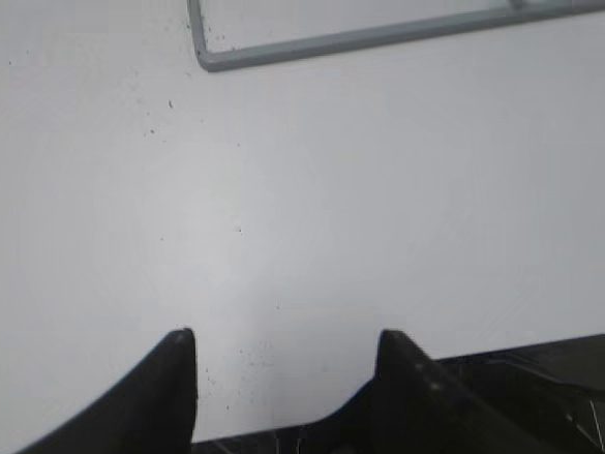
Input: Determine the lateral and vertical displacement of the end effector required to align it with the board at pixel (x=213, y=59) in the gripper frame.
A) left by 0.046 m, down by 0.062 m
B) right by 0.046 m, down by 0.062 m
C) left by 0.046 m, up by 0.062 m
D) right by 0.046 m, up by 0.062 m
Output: C) left by 0.046 m, up by 0.062 m
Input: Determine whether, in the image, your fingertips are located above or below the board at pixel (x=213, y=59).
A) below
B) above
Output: A) below
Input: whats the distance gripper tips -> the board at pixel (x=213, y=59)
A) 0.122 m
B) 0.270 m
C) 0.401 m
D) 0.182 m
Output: B) 0.270 m
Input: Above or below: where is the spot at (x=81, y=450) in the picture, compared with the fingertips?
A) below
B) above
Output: A) below
